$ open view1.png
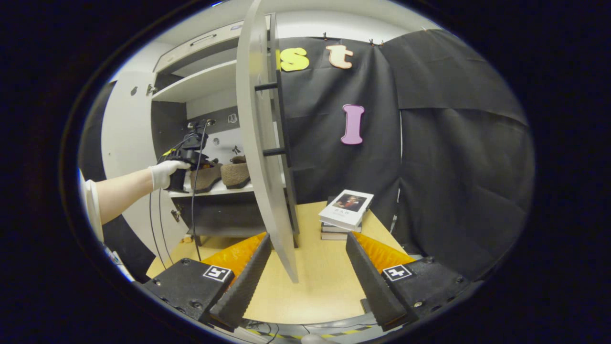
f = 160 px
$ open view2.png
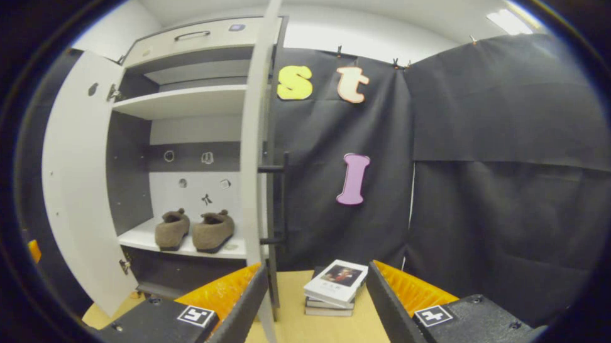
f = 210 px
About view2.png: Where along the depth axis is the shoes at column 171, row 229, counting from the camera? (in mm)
397
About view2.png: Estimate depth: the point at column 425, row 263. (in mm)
840
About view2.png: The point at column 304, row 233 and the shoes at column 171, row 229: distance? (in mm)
701
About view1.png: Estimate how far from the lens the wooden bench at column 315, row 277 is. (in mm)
400
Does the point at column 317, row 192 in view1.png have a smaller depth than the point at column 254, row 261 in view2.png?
No.
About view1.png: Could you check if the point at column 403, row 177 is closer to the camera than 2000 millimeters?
Yes.
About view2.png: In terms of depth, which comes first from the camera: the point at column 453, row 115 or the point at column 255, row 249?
point at column 255, row 249
